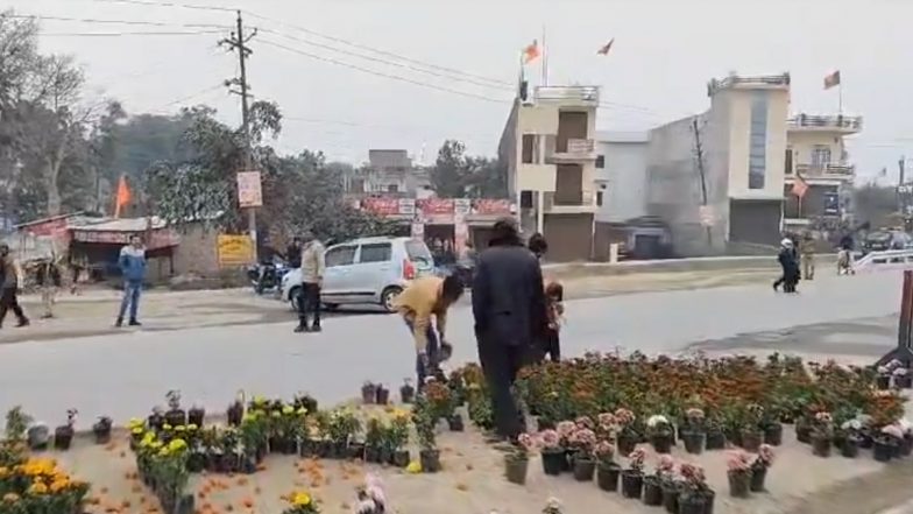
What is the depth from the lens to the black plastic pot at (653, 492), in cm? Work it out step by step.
Edge pixels: (653, 475), (651, 506)
Real span across the view ≈ 17.6 cm
Apparent span = √((653 - 651)² + (506 - 475)²) = 31 px
Focal length ≈ 1150 px
Distance = focal length × real span / apparent span = 1150 × 17.6 / 31 = 652.9 cm
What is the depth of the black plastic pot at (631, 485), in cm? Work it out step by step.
Edge pixels: (632, 469), (632, 498)
Real span across the view ≈ 17.1 cm
Apparent span = 498 - 469 = 29 px
Distance = focal length × real span / apparent span = 1150 × 17.1 / 29 = 678.1 cm
